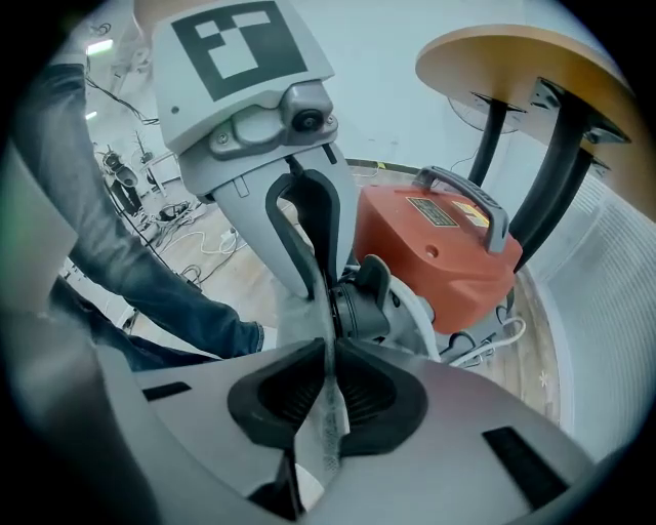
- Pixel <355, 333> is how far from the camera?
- ~12.3 cm.
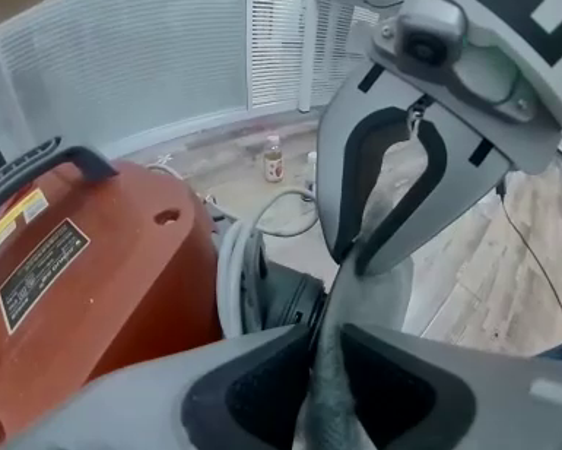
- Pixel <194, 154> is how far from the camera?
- ~98.8 cm.
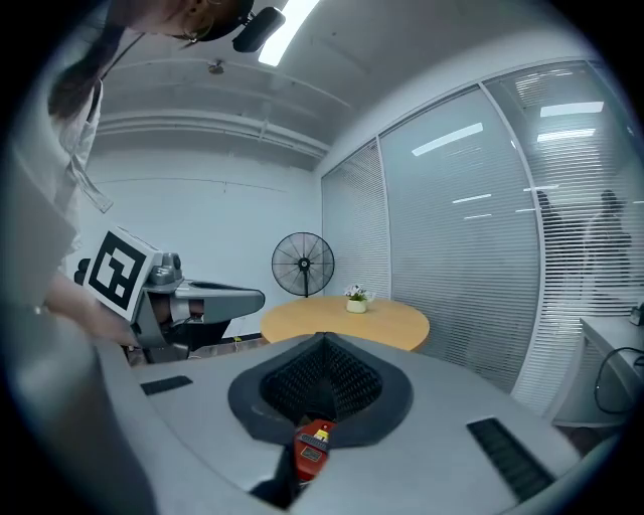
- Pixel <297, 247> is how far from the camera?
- ~186.2 cm.
